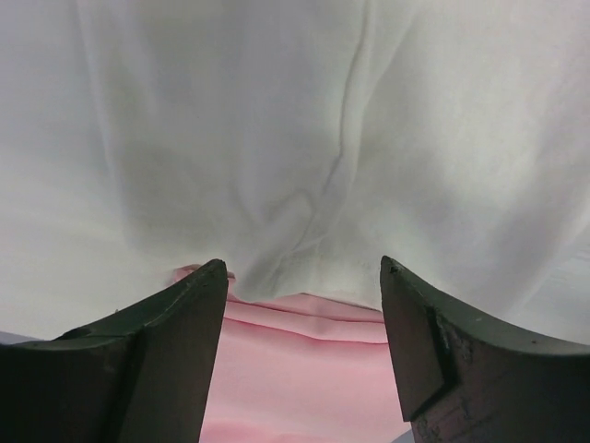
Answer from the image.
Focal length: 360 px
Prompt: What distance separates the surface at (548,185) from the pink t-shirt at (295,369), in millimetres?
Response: 173 millimetres

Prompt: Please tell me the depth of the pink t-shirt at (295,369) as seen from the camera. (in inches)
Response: 9.0 inches

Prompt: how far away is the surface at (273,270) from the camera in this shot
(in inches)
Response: 7.9 inches

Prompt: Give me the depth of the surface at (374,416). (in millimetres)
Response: 275 millimetres

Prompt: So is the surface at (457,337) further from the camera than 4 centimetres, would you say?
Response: yes

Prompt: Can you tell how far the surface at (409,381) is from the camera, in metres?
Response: 0.106 metres

